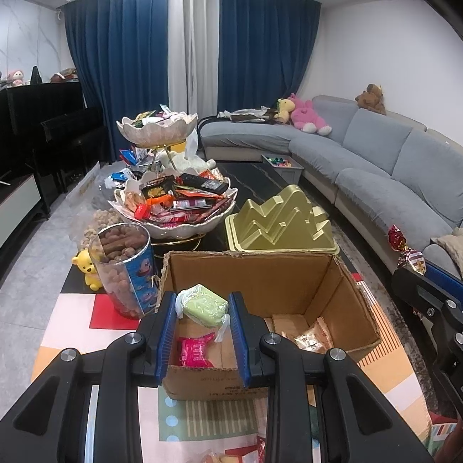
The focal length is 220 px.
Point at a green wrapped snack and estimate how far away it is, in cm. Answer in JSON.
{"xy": [204, 306], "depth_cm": 11.7}
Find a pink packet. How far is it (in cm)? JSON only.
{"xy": [196, 350], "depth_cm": 27.6}
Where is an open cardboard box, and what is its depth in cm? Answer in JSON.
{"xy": [261, 274], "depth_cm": 28.5}
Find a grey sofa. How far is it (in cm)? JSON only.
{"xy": [383, 167], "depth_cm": 116.4}
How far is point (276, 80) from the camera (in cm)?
195.5
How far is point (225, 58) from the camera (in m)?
1.79
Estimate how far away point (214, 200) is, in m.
0.45
